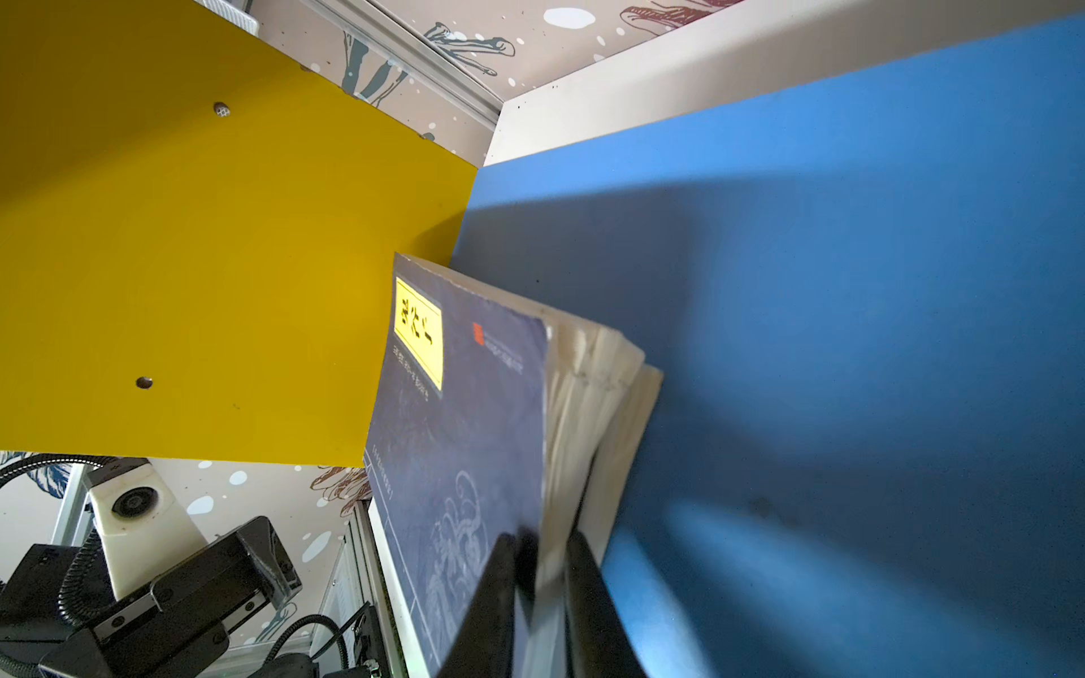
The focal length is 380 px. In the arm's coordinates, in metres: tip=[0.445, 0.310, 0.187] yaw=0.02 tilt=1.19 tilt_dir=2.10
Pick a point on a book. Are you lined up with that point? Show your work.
Book: pixel (517, 391)
Going straight down, the gripper lands at: (607, 549)
Offset right in the image ≈ 0.012 m (as if seen from straight overhead; perspective puts the point's pixel left of the landing spot)
Offset up in the image ≈ 0.033 m
Image right, in the arm's axes = (cos(yaw), sin(yaw)) = (cos(0.02), sin(0.02)) = (1.000, 0.020)
Image up, in the arm's axes = (-sin(yaw), cos(yaw)) = (-0.020, 1.000)
Move = offset right × image right + offset up × image up = 0.012 × (1.000, 0.020) + 0.033 × (-0.020, 1.000) = (0.011, 0.033) m
New position = tip + move = (0.445, 0.310) + (0.011, 0.033) = (0.456, 0.343) m
Distance to move = √(0.011² + 0.033²) = 0.035 m
Lined up (within 0.02 m)? 0.035 ≥ 0.02, so no
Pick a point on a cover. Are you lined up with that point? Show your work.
Cover: pixel (458, 429)
Going straight down, the gripper lands at: (607, 549)
Offset right in the image ≈ -0.029 m
Offset up in the image ≈ 0.033 m
Image right, in the arm's axes = (cos(yaw), sin(yaw)) = (cos(0.02), sin(0.02)) = (1.000, 0.020)
Image up, in the arm's axes = (-sin(yaw), cos(yaw)) = (-0.020, 1.000)
Move = offset right × image right + offset up × image up = -0.029 × (1.000, 0.020) + 0.033 × (-0.020, 1.000) = (-0.030, 0.032) m
New position = tip + move = (0.445, 0.310) + (-0.030, 0.032) = (0.415, 0.342) m
Distance to move = √((-0.030)² + 0.032²) = 0.044 m
Lined up (within 0.02 m)? 0.044 ≥ 0.02, so no
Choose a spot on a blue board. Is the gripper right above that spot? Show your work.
Blue board: pixel (827, 241)
Going straight down, the gripper lands at: (607, 549)
Offset right in the image ≈ 0.073 m
Offset up in the image ≈ 0.056 m
Image right, in the arm's axes = (cos(yaw), sin(yaw)) = (cos(0.02), sin(0.02)) = (1.000, 0.020)
Image up, in the arm's axes = (-sin(yaw), cos(yaw)) = (-0.020, 1.000)
Move = offset right × image right + offset up × image up = 0.073 × (1.000, 0.020) + 0.056 × (-0.020, 1.000) = (0.072, 0.057) m
New position = tip + move = (0.445, 0.310) + (0.072, 0.057) = (0.517, 0.367) m
Distance to move = √(0.072² + 0.057²) = 0.092 m
Lined up (within 0.02 m)? 0.092 ≥ 0.02, so no
